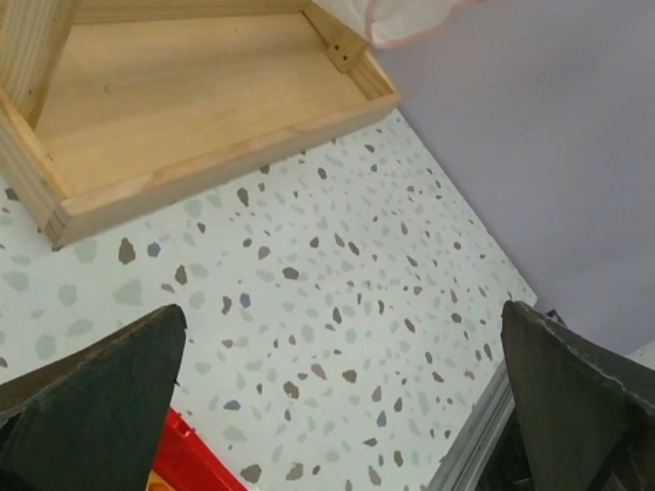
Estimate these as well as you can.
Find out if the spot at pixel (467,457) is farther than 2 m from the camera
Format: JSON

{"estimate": false}

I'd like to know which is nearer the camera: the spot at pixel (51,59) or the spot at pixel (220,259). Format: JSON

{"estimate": "spot at pixel (51,59)"}

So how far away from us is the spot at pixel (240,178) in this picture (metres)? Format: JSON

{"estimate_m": 0.624}

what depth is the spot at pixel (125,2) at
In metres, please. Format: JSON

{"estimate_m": 0.599}

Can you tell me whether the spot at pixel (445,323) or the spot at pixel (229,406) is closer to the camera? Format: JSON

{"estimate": "spot at pixel (229,406)"}

